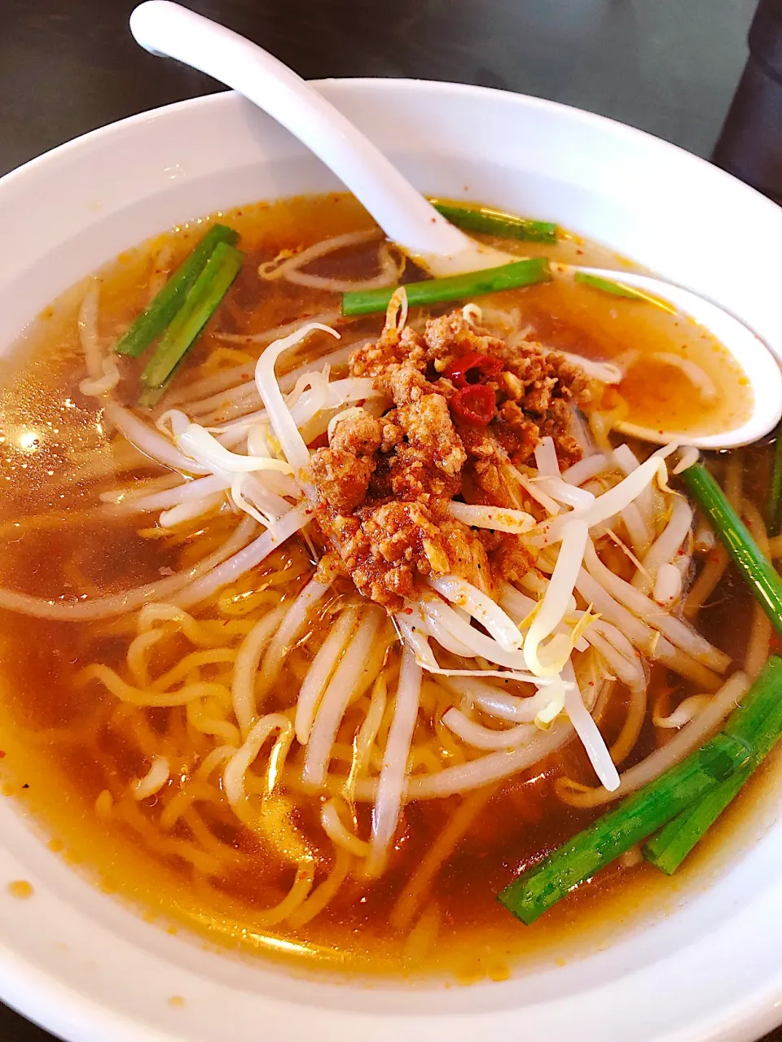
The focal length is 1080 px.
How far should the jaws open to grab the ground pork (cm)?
5.9
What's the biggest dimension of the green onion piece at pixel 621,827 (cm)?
5.5
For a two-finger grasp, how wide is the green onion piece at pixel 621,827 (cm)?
0.8
